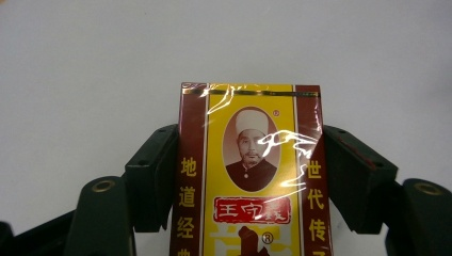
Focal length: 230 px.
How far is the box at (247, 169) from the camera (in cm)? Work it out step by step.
Real size ≈ 5.1 cm
Edge pixels: (178, 169), (325, 169)
Size in the image = 325 − 178 = 147 px
Depth = focal length × real size ÷ size in the image = 230 × 5.1 ÷ 147 = 8.0 cm
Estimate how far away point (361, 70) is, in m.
0.142
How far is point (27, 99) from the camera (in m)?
0.159
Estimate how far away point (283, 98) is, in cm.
8.4
